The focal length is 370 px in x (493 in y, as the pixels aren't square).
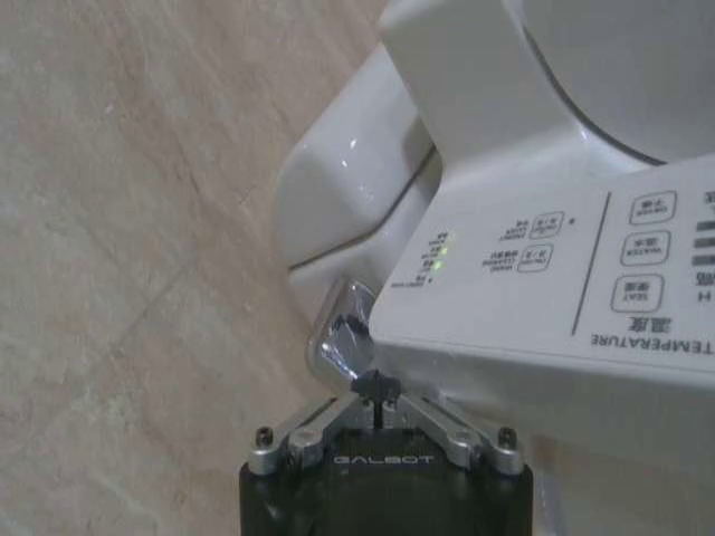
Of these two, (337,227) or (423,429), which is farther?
(337,227)

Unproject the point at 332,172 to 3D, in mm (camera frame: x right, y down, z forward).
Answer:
(-18, -49, 234)

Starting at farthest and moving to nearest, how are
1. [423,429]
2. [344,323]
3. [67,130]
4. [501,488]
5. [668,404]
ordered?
1. [67,130]
2. [344,323]
3. [423,429]
4. [501,488]
5. [668,404]

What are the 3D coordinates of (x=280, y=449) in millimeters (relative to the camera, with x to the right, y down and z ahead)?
(-27, 44, 119)

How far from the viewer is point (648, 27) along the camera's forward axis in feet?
0.409

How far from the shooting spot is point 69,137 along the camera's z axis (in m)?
0.290

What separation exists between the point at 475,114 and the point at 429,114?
27 millimetres

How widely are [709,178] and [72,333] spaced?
37.6 centimetres

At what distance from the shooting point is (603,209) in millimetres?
126

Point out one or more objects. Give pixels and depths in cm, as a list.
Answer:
- chrome flush lever (344, 335): 23.0 cm
- panel (581, 278): 11.5 cm

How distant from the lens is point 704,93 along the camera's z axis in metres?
0.123

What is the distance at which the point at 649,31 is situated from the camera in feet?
0.411

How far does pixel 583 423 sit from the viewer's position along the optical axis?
0.109m

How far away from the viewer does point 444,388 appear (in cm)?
15.0

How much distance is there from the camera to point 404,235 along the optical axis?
0.749 feet

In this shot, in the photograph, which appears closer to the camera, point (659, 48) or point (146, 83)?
point (659, 48)

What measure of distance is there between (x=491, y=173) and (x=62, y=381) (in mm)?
322

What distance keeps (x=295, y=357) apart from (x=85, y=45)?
0.275 m
